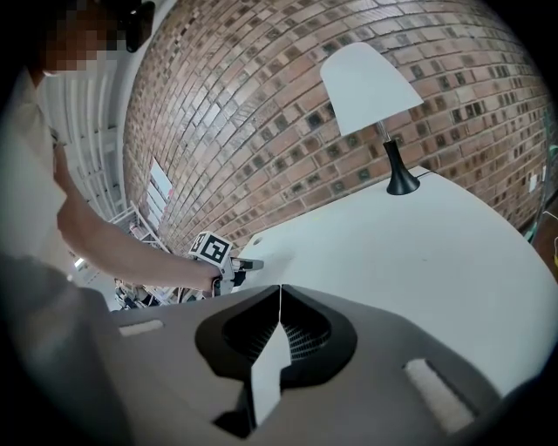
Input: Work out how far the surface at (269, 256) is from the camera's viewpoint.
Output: about 44.0 cm
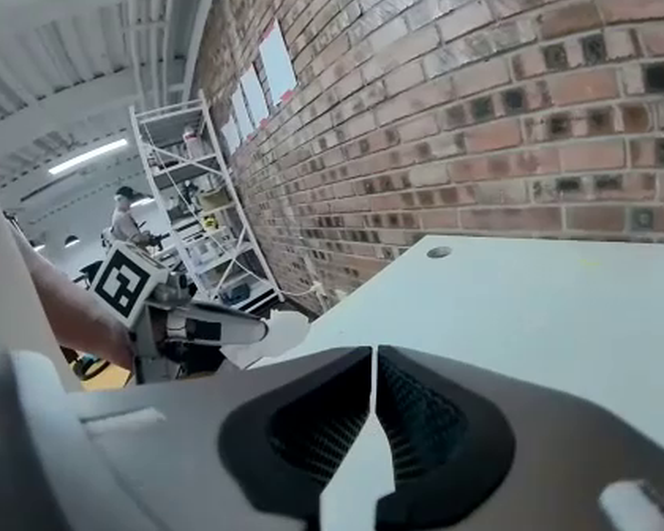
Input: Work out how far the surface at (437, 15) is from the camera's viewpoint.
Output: about 30.2 cm
